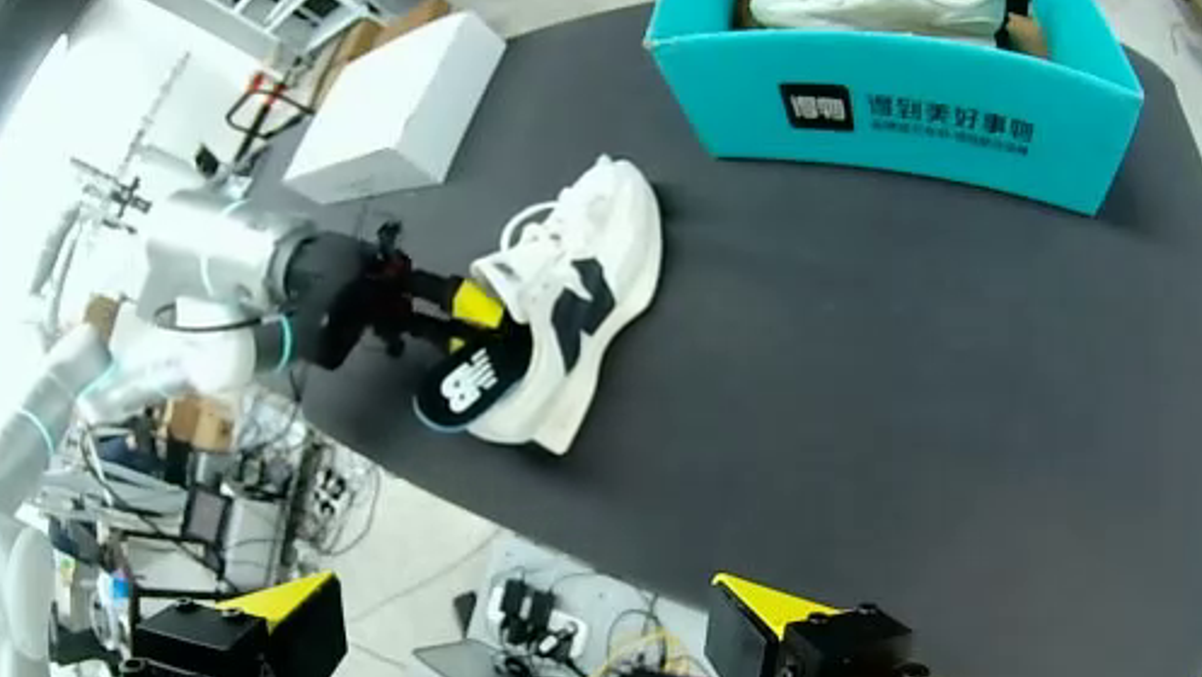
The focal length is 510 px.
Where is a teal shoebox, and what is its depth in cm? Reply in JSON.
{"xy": [859, 85], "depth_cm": 26.1}
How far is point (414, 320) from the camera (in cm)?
43.5
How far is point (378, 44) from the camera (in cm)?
204.4
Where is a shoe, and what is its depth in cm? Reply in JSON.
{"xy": [576, 267], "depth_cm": 41.9}
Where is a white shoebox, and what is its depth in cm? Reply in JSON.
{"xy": [388, 129], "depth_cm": 63.0}
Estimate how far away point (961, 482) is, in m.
0.27
